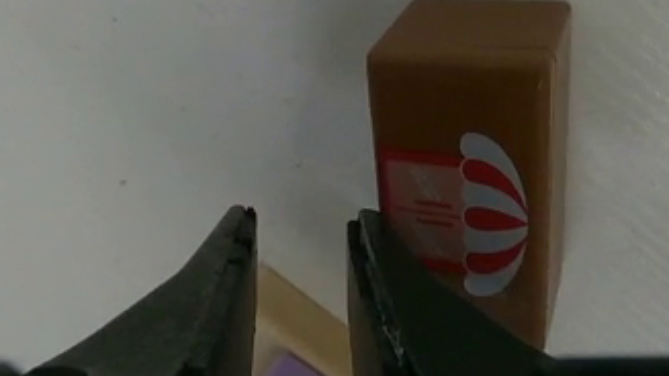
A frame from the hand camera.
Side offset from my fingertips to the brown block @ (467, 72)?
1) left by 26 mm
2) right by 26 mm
2
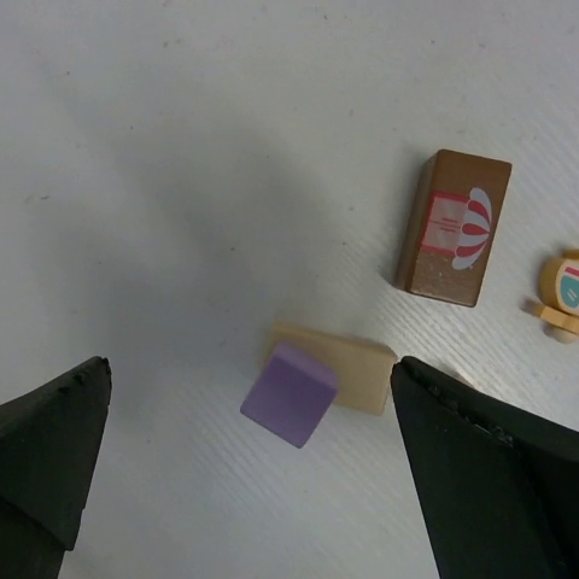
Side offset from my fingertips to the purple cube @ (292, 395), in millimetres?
Right by 16 mm
